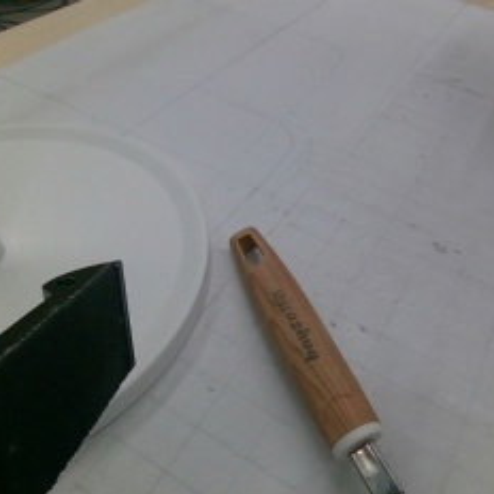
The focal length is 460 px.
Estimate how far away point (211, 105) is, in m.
0.333
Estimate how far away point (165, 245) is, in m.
0.229
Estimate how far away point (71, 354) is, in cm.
7.2
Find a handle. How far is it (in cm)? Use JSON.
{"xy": [333, 397], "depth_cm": 17.3}
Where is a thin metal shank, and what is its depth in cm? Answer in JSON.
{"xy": [384, 486], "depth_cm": 16.2}
